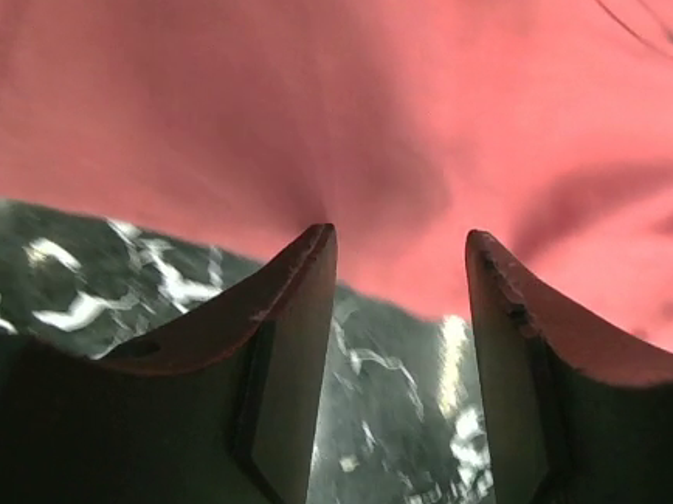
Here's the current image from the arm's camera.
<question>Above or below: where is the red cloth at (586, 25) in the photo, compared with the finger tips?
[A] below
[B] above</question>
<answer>B</answer>
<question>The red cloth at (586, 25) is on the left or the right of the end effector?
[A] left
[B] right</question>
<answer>B</answer>
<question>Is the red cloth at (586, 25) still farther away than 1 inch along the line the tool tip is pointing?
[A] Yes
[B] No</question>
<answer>A</answer>
